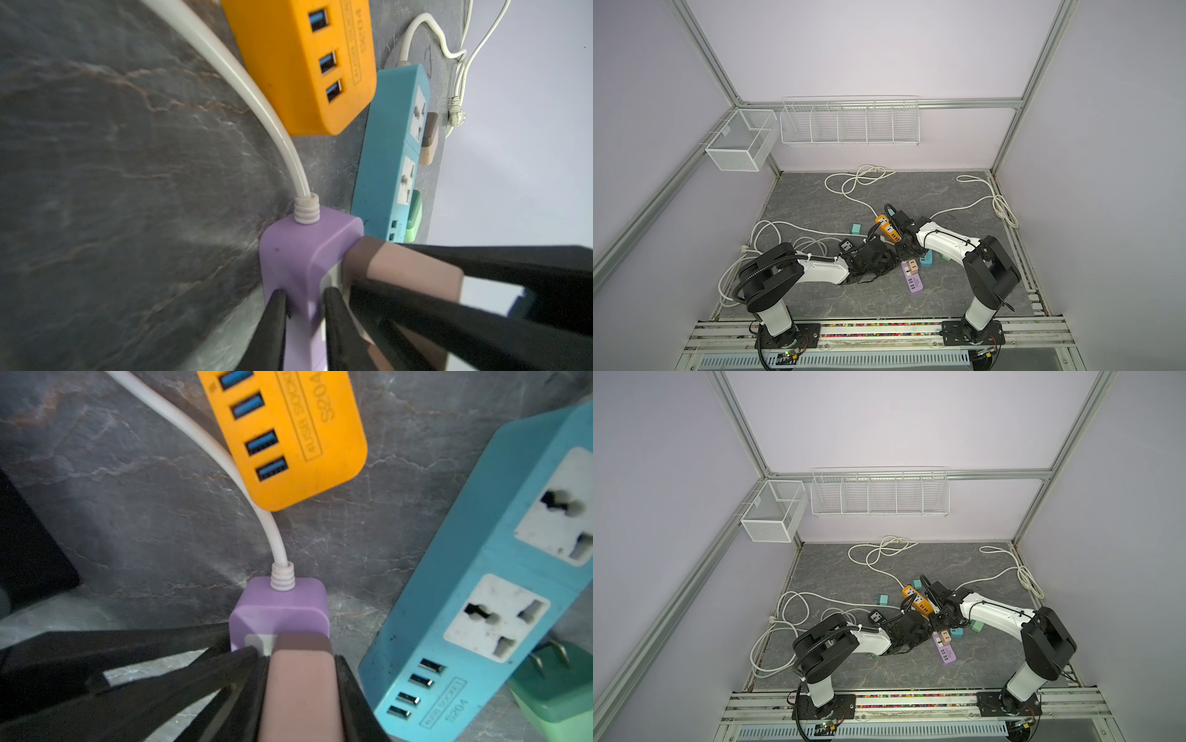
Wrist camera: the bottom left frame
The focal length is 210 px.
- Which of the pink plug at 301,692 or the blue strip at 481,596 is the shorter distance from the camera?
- The pink plug.
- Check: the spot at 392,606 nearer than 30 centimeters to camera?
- Yes.
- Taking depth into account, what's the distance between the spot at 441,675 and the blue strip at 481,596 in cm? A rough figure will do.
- Around 4 centimeters.
